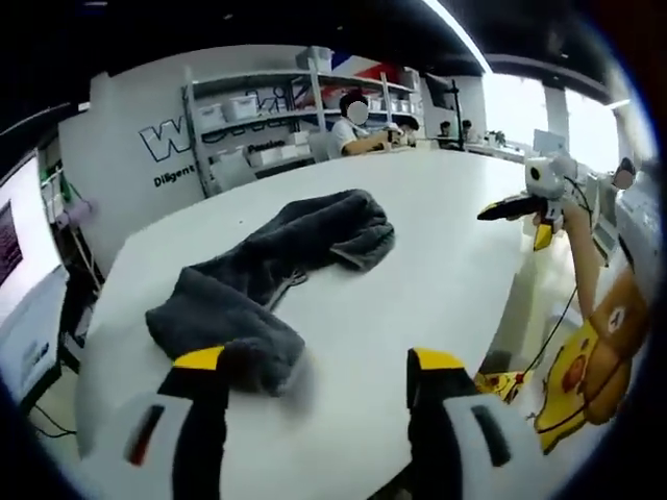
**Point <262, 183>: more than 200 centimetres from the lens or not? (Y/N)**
N.

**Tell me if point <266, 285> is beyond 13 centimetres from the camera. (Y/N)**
Y.

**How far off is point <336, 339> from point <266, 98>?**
Just about 312.7 centimetres.

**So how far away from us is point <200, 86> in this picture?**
Point <200, 86> sits about 151.2 centimetres away.

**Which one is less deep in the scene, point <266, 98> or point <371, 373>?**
That's point <371, 373>.

